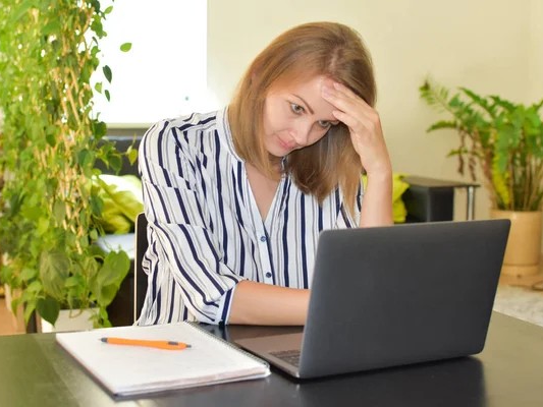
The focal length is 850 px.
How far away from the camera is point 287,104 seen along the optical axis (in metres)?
1.66

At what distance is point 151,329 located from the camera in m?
1.31

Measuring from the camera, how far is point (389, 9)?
573 cm

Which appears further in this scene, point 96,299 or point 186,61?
point 186,61

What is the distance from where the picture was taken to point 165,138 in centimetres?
169

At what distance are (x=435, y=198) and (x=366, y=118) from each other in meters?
2.90

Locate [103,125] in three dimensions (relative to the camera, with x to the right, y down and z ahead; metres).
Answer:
(-0.50, -0.23, 2.54)

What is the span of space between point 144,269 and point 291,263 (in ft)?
1.01

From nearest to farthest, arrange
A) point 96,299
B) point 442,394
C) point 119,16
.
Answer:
point 442,394 < point 96,299 < point 119,16

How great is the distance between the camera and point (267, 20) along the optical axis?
5449mm

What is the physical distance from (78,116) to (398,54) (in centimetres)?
362

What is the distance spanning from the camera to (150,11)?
517 centimetres

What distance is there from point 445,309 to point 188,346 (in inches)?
14.6

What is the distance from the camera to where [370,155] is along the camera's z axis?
177 centimetres

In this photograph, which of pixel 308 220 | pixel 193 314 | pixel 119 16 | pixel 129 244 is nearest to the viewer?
pixel 193 314

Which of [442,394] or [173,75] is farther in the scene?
[173,75]

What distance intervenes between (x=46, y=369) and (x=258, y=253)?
0.71m

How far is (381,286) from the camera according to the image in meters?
1.13

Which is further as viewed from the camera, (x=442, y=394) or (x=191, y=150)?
(x=191, y=150)

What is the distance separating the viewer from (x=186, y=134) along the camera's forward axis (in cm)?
177

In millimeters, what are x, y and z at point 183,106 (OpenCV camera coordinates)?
(-552, -613, 5338)

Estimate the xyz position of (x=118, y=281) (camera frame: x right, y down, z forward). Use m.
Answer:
(-0.48, 0.24, 2.63)

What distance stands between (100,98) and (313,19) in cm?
156
